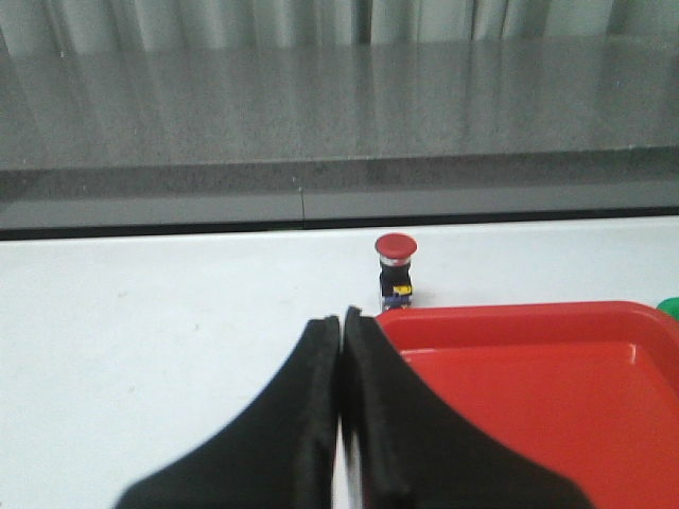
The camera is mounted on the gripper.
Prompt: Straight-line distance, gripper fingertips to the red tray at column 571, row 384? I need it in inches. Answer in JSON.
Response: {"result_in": 14.6}

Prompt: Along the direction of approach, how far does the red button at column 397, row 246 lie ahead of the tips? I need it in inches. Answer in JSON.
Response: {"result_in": 13.5}

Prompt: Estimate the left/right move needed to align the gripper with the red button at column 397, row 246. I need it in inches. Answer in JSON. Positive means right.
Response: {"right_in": 2.3}

